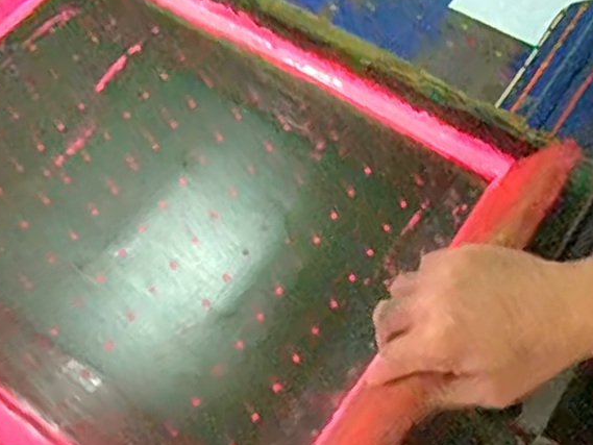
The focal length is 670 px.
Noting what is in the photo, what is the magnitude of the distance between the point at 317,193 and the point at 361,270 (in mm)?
92

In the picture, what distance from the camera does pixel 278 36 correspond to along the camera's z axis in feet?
2.355

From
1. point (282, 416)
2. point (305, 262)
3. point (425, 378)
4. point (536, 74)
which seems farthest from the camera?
point (536, 74)

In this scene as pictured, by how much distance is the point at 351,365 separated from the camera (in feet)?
1.789

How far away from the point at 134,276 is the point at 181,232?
5.7cm

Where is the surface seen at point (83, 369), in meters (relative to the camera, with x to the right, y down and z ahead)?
(-0.177, 0.125, 0.580)

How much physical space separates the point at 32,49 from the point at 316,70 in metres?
0.308

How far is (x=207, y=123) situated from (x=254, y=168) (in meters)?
0.071

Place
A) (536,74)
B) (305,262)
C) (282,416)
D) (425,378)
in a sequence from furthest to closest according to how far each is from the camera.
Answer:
(536,74)
(305,262)
(282,416)
(425,378)

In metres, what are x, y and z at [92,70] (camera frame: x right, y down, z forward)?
(-0.208, -0.155, 0.754)

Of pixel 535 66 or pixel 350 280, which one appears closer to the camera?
pixel 350 280

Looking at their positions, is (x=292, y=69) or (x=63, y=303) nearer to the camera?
(x=63, y=303)

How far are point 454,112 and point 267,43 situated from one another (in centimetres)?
21.9

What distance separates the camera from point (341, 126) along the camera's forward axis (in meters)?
0.664

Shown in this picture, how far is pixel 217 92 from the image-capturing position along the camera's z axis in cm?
70.8

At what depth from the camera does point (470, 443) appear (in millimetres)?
476

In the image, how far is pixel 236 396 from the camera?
0.545m

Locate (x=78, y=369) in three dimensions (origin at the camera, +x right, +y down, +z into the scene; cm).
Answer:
(-18.1, 12.5, 58.0)

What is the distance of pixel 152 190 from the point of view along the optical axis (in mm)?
659

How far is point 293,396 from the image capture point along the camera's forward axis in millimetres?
541

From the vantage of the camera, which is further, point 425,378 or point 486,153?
point 486,153

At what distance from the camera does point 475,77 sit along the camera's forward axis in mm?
695

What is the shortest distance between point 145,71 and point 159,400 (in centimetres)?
35.5
